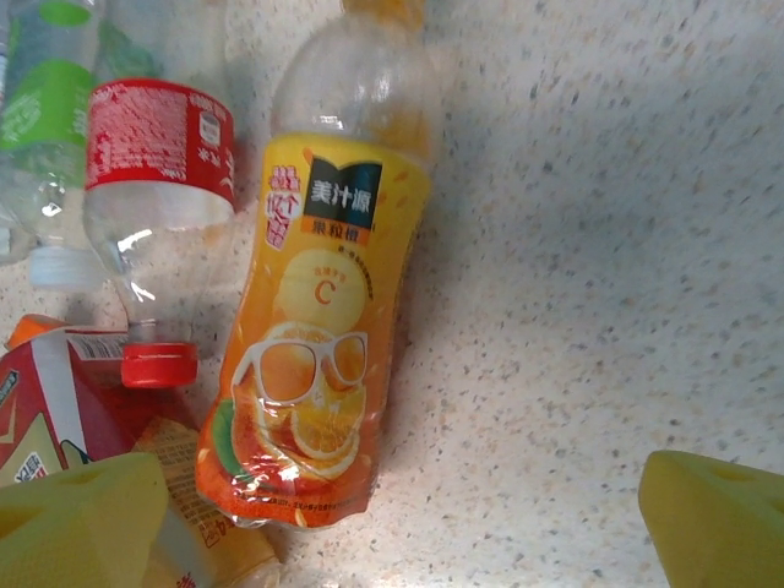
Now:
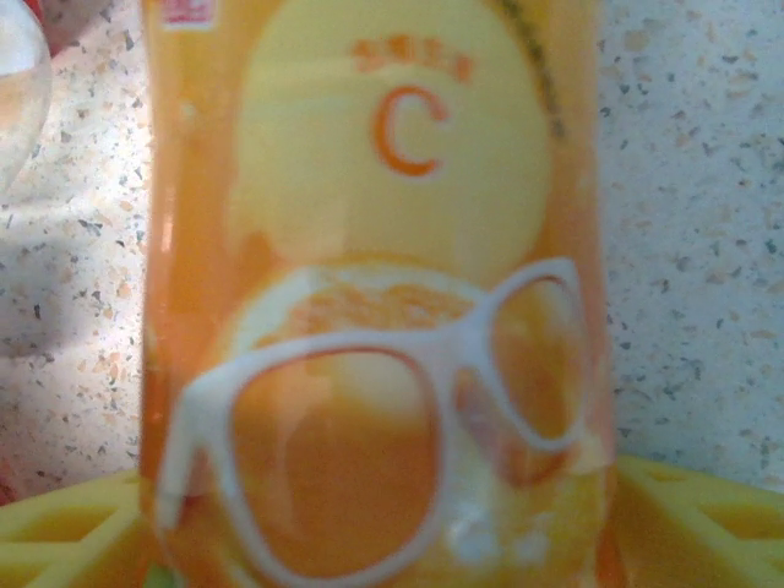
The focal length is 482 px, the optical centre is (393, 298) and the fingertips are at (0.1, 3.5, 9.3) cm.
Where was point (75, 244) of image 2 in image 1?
[235, 303]
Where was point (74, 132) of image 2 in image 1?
[239, 250]
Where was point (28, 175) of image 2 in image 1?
[218, 271]
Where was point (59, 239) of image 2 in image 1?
[228, 301]
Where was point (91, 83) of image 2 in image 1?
[248, 231]
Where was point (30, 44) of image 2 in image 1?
[227, 214]
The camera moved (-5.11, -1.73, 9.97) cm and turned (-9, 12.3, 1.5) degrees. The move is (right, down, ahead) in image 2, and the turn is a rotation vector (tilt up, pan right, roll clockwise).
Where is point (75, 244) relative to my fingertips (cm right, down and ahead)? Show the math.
Same point in image 1: (235, 303)
Lens distortion: small, but the parallax is too slight for a reliable depth
Depth by eye ≈ 11.5 cm
Right of the camera = (x − centre x) × depth / focal length = (75 − 393) × 11.5 / 482 = -7.6 cm
Down from the camera = (y − centre y) × depth / focal length = (244 − 298) × 11.5 / 482 = -1.3 cm
From the fingertips = (right, down, depth) − fingertips = (-7.6, -1.3, 11.5) − (0.1, 3.5, 9.3) = (-7.7, -4.8, 2.2) cm
Is that point where the fingertips would close? no
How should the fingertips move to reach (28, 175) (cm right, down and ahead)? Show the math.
Same point in image 1: (218, 271)
Lens distortion: small
Without the rotation = (218, 271) rotated by (9, -12.3, -1.5) degrees = (81, 193)
Disparity in x = 81 − 28 = 53 px
Pixels from centre = 81 − 393 = -312 px
Depth = (focal length × move right − pixels from centre × move ahead) / disparity = (482 × (-5.11) − (-312) × 9.97) / 53 = (-2463.02 − (-3110.64)) / 53 = 647.62 / 53 = 12.2 cm
Right of the camera ≈ -9.4 cm
Down from the camera ≈ -3.2 cm
From the fingertips = (right, down, depth) − fingertips = (-9.4, -3.2, 12.2) − (0.1, 3.5, 9.3) = (-9.5, -6.7, 2.9) cm
Is that point where the fingertips would close? no
